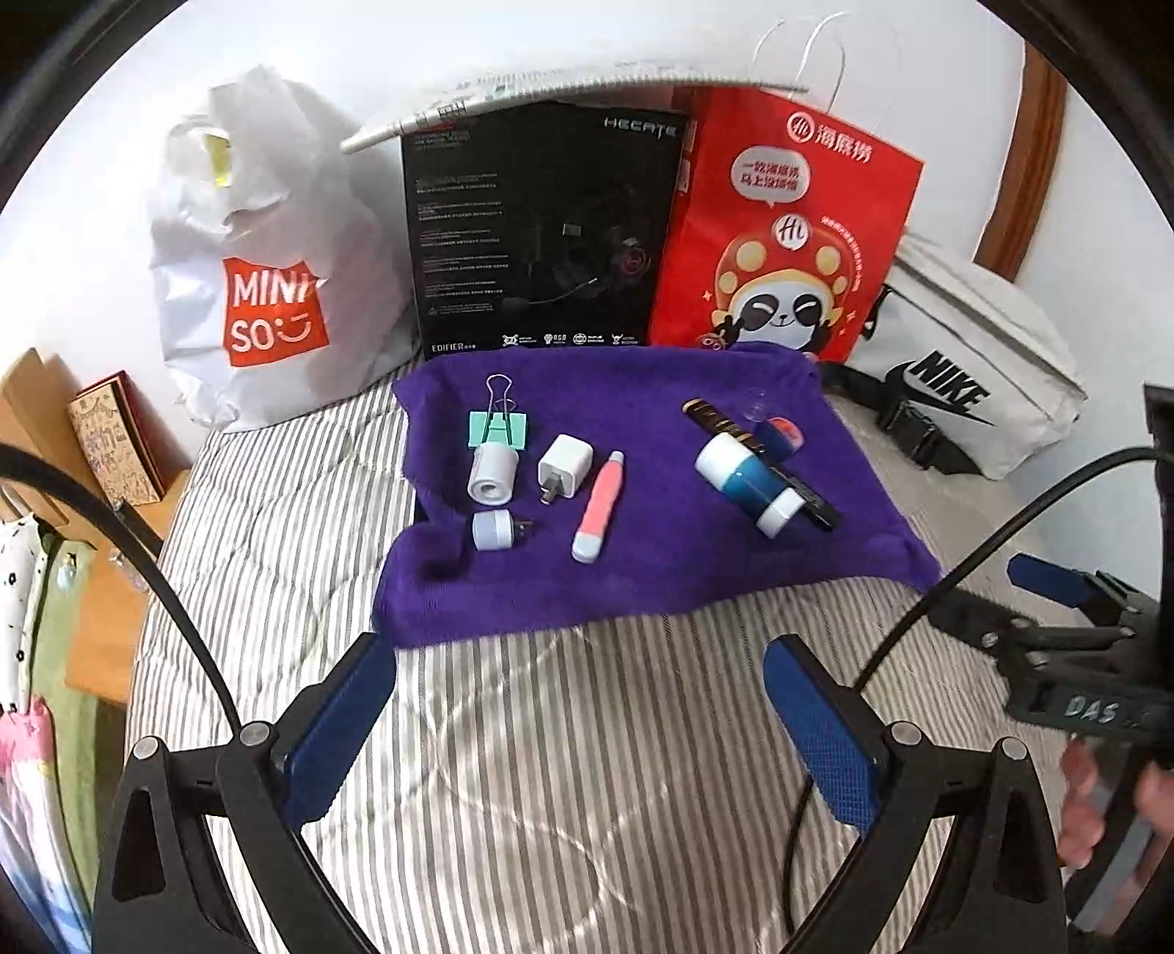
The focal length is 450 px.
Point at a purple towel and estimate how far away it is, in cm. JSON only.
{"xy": [660, 579], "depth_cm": 23.2}
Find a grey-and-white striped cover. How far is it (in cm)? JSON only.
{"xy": [557, 770], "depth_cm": 20.4}
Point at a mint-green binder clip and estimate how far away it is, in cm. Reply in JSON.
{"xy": [499, 430], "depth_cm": 31.6}
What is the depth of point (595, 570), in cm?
27.0
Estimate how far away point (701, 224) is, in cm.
29.6
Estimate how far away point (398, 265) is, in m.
0.308
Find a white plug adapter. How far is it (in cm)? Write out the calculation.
Location: (563, 464)
Edge pixels: (546, 502), (577, 439)
Size in pixels = sqrt((577 - 546)**2 + (502 - 439)**2) = 70 px
Actual size ~ 4.7 cm
Depth = focal length * actual size / size in pixels = 450 * 4.7 / 70 = 30.2 cm
